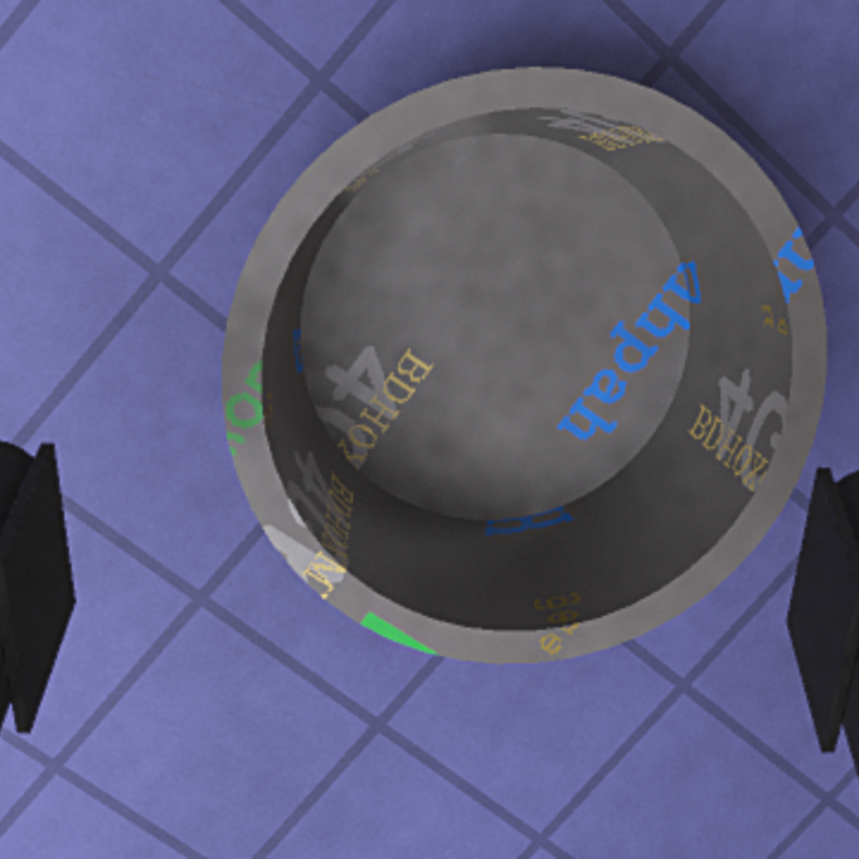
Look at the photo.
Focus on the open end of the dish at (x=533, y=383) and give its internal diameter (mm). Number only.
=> 68
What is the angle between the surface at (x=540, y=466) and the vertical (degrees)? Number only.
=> 90
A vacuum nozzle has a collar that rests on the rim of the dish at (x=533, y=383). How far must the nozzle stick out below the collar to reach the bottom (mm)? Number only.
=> 28
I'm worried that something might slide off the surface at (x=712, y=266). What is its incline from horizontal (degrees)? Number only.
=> 77
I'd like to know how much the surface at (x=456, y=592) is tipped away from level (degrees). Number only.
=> 79
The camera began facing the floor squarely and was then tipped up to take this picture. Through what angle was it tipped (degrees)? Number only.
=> 18
